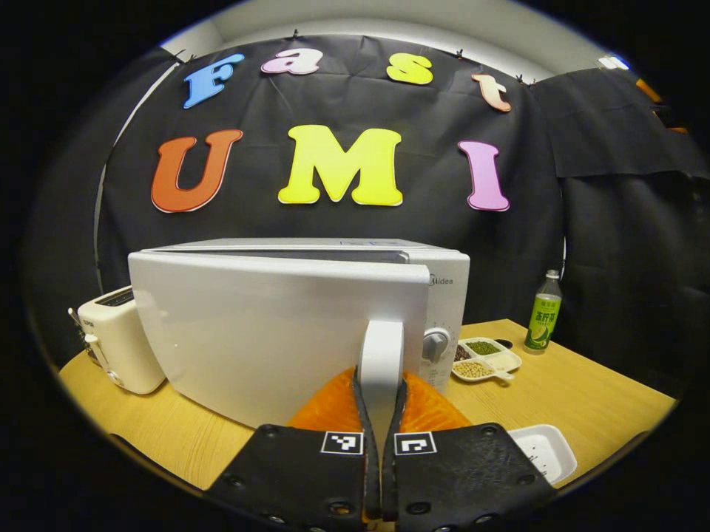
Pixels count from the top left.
Operator: How far from the camera would you say the surface at (x=441, y=404) is?
Robot: About 3.4 in.
Operator: Estimate the distance from the camera to the white microwave at (x=447, y=295).
Robot: About 9.2 in.
Operator: Say the depth of the surface at (x=542, y=308).
Robot: About 14.2 in.
Operator: How much farther off is the surface at (x=534, y=168) than the green bottle at (x=543, y=317)?
Robot: About 12.1 in.
Operator: Distance to the surface at (x=369, y=172) exceeds distance to the surface at (x=438, y=324) by how much?
Robot: About 15.9 in.
Operator: How far is the surface at (x=269, y=312) from me, looking through this camera?
Robot: About 5.9 in.
Operator: Check: the surface at (x=339, y=354) nearer than 2.6 in to camera?
Robot: No.
